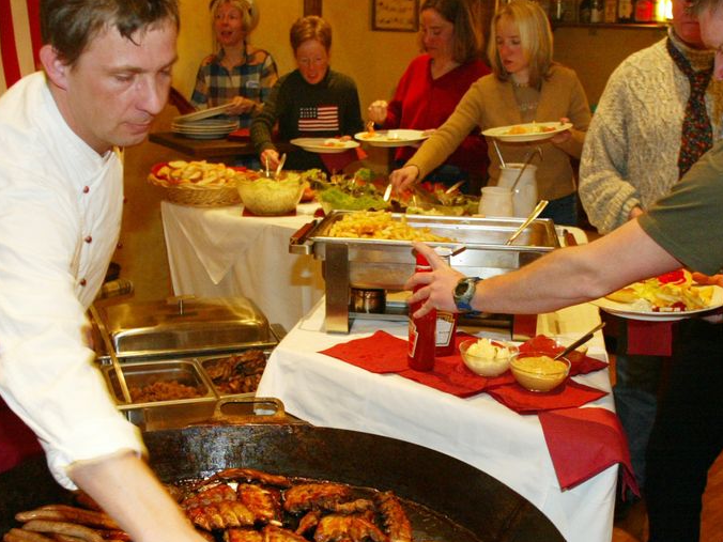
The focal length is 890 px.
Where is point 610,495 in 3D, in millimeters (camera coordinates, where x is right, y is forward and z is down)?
(583, 2116, 530)

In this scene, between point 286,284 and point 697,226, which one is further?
point 286,284

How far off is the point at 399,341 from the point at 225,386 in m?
0.75

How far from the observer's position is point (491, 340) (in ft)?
8.39

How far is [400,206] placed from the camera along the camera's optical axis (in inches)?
154

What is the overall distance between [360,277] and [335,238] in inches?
6.5

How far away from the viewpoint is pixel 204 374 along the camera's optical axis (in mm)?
3110

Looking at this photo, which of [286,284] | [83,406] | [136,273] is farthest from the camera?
[136,273]

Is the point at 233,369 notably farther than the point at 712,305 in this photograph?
Yes

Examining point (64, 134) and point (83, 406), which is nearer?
point (83, 406)

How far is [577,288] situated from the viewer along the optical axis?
1.98 meters

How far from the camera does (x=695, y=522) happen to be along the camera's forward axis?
3128 mm

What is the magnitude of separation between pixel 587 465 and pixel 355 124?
13.0 feet

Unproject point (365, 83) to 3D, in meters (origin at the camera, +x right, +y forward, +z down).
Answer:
(0.02, 8.43, -1.73)

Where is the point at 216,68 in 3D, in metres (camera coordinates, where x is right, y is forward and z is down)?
(-1.03, 6.34, -1.43)

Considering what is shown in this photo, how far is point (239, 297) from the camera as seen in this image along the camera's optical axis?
3.88m

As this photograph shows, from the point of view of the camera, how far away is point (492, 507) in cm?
194

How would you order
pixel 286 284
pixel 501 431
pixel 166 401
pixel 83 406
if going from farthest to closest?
pixel 286 284, pixel 166 401, pixel 501 431, pixel 83 406

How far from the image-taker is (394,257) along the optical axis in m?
2.70

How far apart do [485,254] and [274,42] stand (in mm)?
5221

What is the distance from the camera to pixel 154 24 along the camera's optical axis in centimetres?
165

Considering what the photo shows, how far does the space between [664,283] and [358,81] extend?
6.06 metres

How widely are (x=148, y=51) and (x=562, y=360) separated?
4.22 ft
